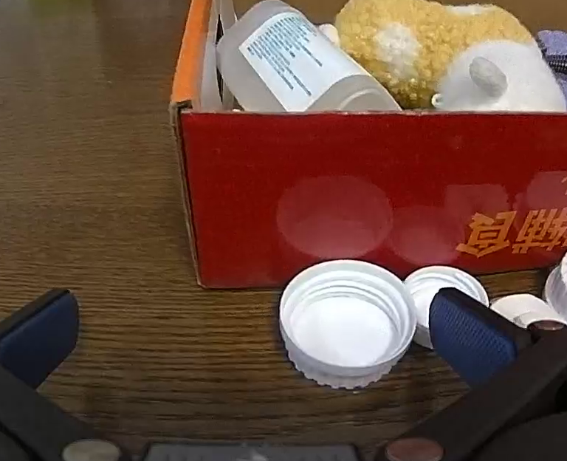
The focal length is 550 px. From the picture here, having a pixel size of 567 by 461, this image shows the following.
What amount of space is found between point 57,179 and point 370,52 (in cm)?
15.6

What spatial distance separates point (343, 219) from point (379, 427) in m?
0.063

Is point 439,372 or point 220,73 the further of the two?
point 220,73

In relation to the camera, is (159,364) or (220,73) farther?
(220,73)

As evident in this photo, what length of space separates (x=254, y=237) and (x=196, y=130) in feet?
0.140

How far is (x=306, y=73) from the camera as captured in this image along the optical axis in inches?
6.98

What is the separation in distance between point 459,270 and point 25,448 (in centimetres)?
15.3

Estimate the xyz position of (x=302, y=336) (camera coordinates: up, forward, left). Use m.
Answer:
(-0.032, 0.162, -0.006)

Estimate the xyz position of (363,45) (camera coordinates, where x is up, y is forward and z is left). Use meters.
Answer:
(0.084, 0.241, -0.037)

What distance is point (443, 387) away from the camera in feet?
0.530

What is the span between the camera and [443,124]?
0.469ft

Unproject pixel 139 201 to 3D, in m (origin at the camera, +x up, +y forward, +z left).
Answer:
(0.012, 0.228, 0.060)

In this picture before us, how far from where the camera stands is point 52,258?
0.201 metres

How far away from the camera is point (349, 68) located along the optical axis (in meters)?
0.173

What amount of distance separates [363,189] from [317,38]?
6.5 centimetres

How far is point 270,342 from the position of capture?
17.6 centimetres

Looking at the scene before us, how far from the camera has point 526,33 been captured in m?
0.235

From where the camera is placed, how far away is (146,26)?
1.250 ft

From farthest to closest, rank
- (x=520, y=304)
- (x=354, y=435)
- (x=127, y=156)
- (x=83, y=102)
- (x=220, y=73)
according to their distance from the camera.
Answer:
1. (x=83, y=102)
2. (x=127, y=156)
3. (x=220, y=73)
4. (x=520, y=304)
5. (x=354, y=435)

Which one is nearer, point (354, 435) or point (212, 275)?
point (354, 435)

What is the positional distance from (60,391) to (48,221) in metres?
0.086

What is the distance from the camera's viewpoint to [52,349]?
0.124 m

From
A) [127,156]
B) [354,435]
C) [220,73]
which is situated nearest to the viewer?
[354,435]
